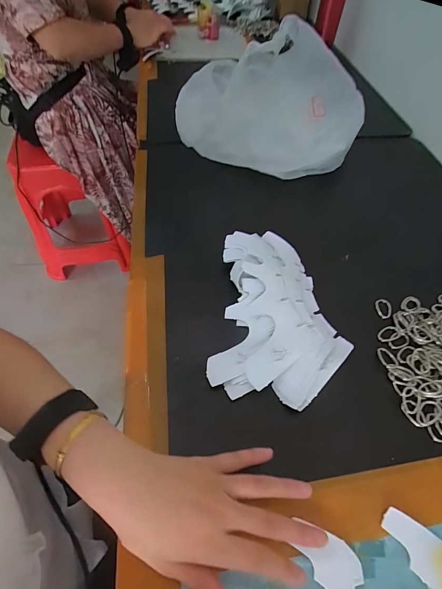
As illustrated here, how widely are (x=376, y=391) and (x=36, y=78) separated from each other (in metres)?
0.986

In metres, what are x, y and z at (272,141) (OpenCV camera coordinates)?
(0.092, -0.273, 0.570)

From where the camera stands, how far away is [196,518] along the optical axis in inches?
9.31

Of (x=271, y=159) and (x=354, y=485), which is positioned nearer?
(x=354, y=485)

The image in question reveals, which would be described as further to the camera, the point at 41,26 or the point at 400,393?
the point at 41,26

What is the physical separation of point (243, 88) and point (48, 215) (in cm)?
111.8

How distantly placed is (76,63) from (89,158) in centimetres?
22.6

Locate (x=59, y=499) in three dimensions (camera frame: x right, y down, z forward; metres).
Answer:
(-0.195, 0.249, 0.385)

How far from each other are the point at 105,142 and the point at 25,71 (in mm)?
235

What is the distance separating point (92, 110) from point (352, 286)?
32.51 inches

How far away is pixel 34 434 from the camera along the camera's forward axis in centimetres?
26.2

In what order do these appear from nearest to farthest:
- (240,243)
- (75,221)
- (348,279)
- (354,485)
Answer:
(354,485) → (240,243) → (348,279) → (75,221)

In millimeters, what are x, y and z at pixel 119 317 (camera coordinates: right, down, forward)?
(-364, 82, 1136)

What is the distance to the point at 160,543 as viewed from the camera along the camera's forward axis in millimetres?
230

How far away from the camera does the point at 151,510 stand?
23.5cm

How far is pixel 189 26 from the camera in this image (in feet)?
3.029

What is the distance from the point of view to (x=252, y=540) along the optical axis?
9.41 inches

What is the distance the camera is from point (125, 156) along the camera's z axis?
3.292 feet

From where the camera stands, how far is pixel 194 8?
3.403 feet

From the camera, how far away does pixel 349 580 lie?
10.23 inches

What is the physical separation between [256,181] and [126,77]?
0.633 m

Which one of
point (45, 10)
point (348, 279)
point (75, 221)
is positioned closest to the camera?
point (348, 279)

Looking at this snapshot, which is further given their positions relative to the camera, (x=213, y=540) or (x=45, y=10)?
(x=45, y=10)
